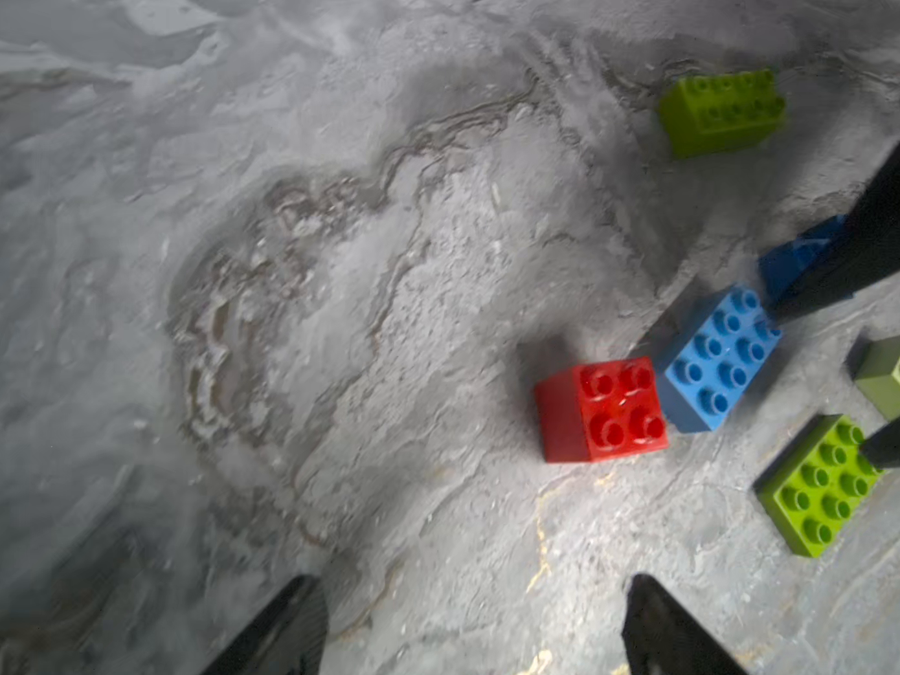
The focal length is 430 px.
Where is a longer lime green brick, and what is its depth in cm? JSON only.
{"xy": [717, 113], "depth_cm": 22.5}
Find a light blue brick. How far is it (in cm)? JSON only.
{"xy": [708, 367], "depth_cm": 18.9}
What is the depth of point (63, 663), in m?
0.130
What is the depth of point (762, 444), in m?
0.212
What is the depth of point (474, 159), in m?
0.206
